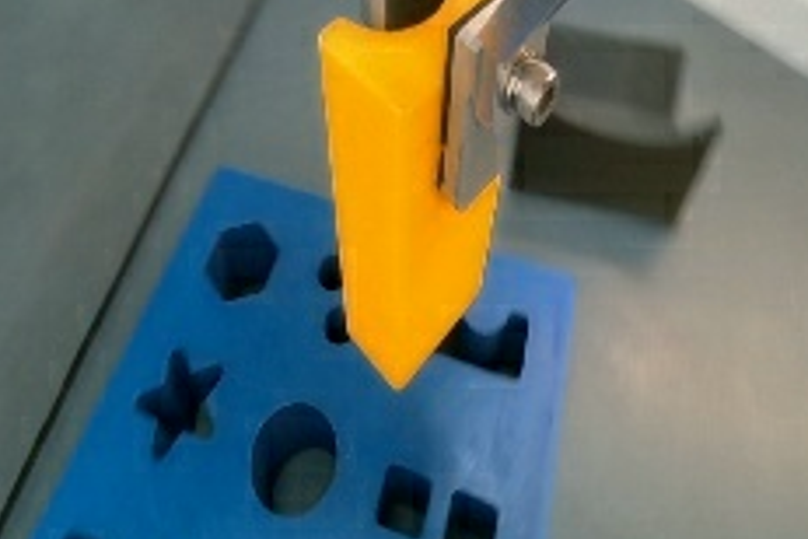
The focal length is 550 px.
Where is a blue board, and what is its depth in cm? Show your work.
Pixel: (180, 516)
Opposite edges: (89, 432), (551, 485)
Span in the image = sqrt((551 - 89)^2 + (485 - 432)^2) = 465 px
Physical span: about 23.2 cm
Distance from the camera = focal length * physical span / span in the image = 550 * 23.2 / 465 = 27.4 cm
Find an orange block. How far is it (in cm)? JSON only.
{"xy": [414, 264], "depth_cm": 15.7}
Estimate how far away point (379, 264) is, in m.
0.16
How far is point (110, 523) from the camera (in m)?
0.26
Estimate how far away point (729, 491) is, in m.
0.31
